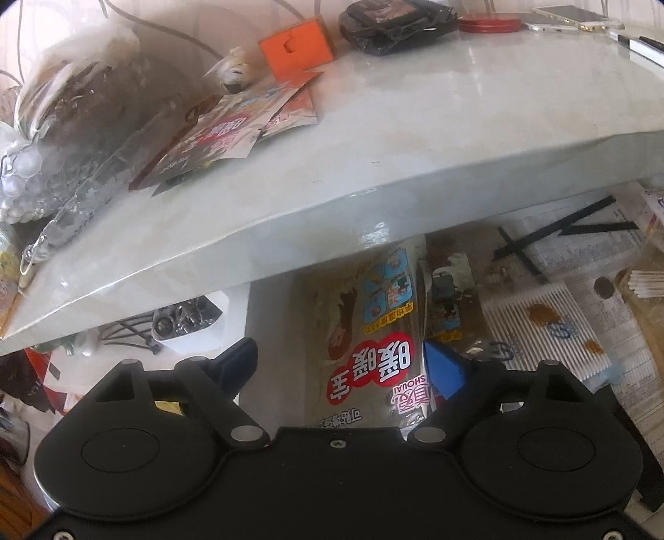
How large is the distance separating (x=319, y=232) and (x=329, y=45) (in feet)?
0.855

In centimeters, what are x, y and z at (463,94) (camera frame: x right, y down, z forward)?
(6.8, -9.4, 13.8)

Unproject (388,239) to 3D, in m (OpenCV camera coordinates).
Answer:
(0.022, -0.012, 0.130)

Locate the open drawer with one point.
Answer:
(622, 332)

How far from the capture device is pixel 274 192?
5.26 inches

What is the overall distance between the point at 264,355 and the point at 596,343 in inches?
8.46

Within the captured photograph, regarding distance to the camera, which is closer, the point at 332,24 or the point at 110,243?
the point at 110,243

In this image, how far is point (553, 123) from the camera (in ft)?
0.331

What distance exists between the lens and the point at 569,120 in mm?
99

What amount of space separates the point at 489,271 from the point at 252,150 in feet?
0.621

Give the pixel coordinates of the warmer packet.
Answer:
(369, 332)

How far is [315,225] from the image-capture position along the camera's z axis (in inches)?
4.87

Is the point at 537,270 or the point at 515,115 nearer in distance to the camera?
the point at 515,115

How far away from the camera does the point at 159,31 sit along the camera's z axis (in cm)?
30.7

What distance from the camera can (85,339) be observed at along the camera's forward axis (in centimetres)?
36.5

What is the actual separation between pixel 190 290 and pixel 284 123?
0.365 feet

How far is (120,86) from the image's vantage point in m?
0.228

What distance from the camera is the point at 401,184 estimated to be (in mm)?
110

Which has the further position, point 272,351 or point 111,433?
point 272,351
